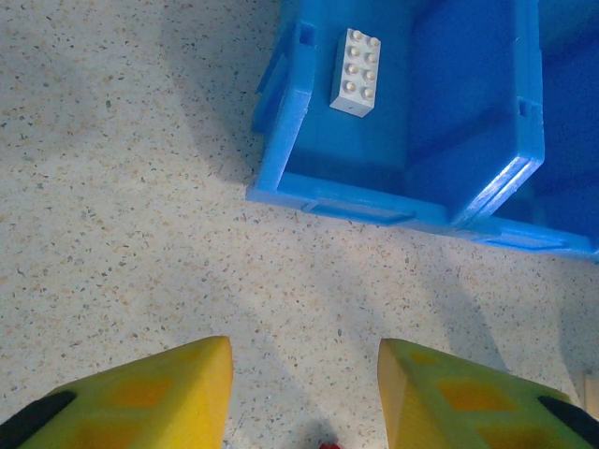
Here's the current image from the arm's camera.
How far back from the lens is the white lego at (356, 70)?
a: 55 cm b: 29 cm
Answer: b
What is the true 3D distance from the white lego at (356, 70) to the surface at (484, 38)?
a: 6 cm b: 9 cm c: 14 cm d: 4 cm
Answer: b
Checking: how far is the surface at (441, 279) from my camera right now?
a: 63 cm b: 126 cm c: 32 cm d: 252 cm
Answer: c
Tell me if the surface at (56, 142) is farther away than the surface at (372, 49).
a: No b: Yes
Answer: a
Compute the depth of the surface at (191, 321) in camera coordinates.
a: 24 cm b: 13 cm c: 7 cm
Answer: a
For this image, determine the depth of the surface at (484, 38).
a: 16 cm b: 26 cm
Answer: b
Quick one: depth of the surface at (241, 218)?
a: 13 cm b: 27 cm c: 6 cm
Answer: b
